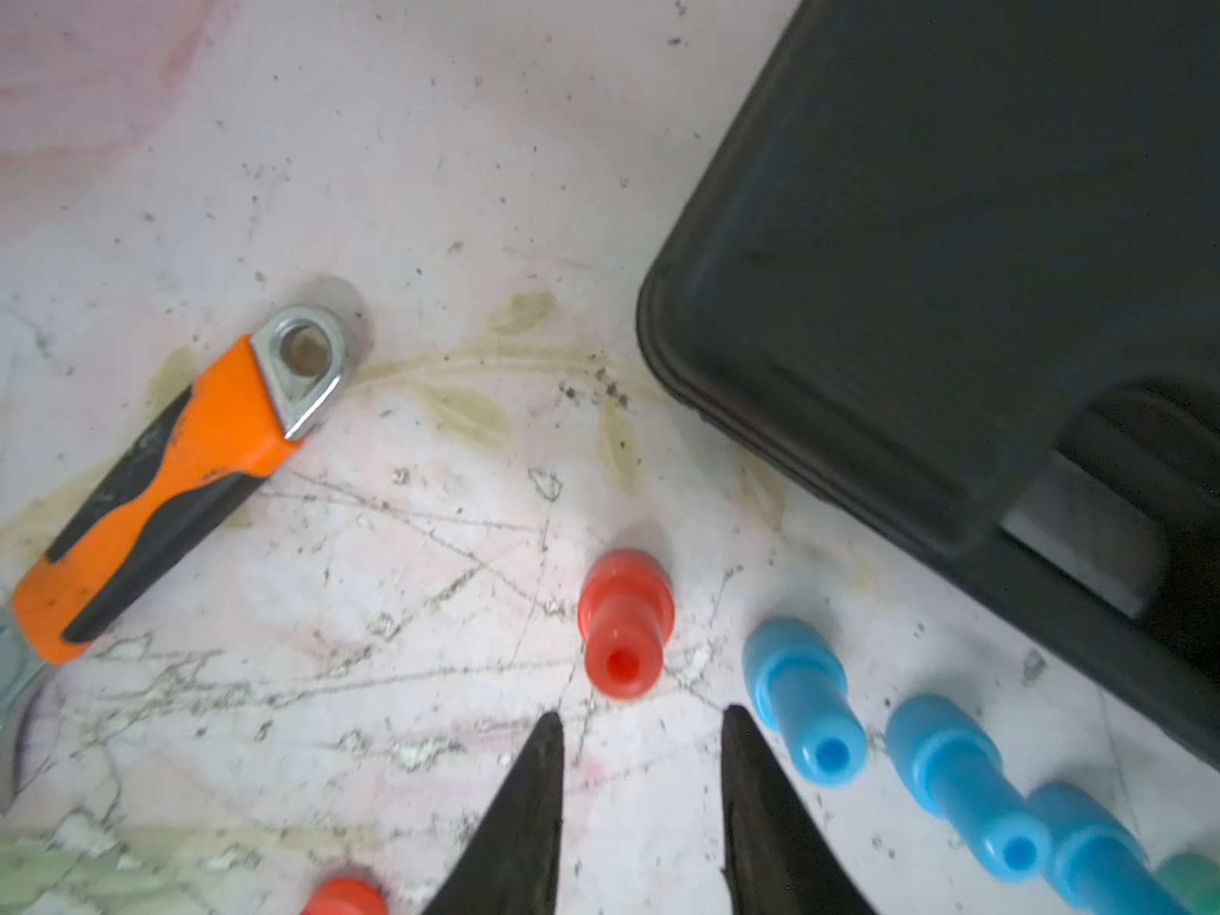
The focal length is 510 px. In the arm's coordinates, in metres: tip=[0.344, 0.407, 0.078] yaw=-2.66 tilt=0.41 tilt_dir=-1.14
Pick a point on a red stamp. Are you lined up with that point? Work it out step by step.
Red stamp: pixel (625, 626)
Going straight down, the gripper lands at: (638, 688)
Offset right in the picture ~ -0.002 m
Offset up in the picture ~ 0.013 m
Picture right, in the arm's axes = (cos(yaw), sin(yaw)) = (cos(-2.66), sin(-2.66)) = (-0.886, -0.463)
Picture up, in the arm's axes = (-sin(yaw), cos(yaw)) = (0.463, -0.886)
Move = offset right * picture right + offset up * picture up = -0.002 * (-0.886, -0.463) + 0.013 * (0.463, -0.886) = (0.008, -0.011) m
Goal = tip + move = (0.344, 0.407) + (0.008, -0.011) = (0.352, 0.396) m
Length of the move = sqrt(0.008**2 + (-0.011)**2) = 0.014 m
Lined up (within 0.02 m)? 0.014 < 0.02, so yes
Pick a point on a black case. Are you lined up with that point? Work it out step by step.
Black case: pixel (981, 237)
Going straight down, the gripper lands at: (638, 688)
Offset right in the picture ~ 0.050 m
Offset up in the picture ~ 0.081 m
Picture right, in the arm's axes = (cos(yaw), sin(yaw)) = (cos(-2.66), sin(-2.66)) = (-0.886, -0.463)
Picture up, in the arm's axes = (-sin(yaw), cos(yaw)) = (0.463, -0.886)
Move = offset right * picture right + offset up * picture up = 0.050 * (-0.886, -0.463) + 0.081 * (0.463, -0.886) = (-0.007, -0.095) m
Goal = tip + move = (0.344, 0.407) + (-0.007, -0.095) = (0.337, 0.312) m
Length of the move = sqrt((-0.007)**2 + (-0.095)**2) = 0.095 m
Lined up (within 0.02 m)? 0.095 >= 0.02, so no
